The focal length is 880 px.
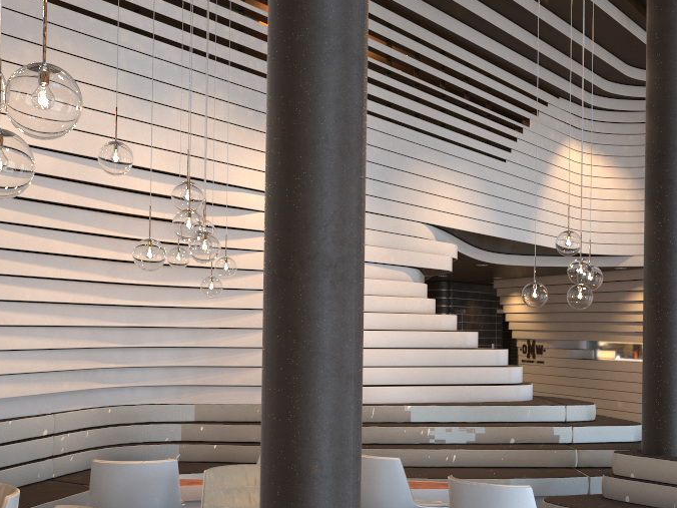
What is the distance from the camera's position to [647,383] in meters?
6.71

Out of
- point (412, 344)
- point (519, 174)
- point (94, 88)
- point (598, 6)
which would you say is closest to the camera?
point (94, 88)

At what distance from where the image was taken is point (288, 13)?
10.6 ft

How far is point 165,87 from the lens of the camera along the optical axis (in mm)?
7274

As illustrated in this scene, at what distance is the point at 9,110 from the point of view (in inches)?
77.2

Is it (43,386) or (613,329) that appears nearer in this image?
(43,386)

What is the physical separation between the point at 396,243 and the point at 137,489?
4.98 m

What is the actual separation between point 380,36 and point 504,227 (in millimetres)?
3428

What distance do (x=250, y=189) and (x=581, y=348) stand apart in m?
11.0

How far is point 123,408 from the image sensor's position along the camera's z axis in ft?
25.9

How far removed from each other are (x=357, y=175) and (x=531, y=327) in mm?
15500

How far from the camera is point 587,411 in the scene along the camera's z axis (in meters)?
8.72

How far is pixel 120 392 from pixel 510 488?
418 cm

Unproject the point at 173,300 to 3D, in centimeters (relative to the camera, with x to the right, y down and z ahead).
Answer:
(-146, 41, 782)

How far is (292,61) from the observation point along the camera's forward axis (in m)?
3.20

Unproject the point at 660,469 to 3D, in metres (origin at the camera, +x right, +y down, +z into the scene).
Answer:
(2.38, 1.59, 6.41)

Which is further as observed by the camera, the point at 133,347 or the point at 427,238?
the point at 427,238

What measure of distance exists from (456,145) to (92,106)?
548cm

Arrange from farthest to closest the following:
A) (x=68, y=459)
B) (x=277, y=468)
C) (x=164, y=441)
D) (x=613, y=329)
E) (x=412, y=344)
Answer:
(x=613, y=329) > (x=412, y=344) > (x=164, y=441) > (x=68, y=459) > (x=277, y=468)

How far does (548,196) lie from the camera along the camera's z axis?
522 inches

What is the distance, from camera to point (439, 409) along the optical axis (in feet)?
27.6

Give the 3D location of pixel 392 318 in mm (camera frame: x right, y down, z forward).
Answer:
(551, 661, 9029)

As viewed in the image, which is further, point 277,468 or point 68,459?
point 68,459
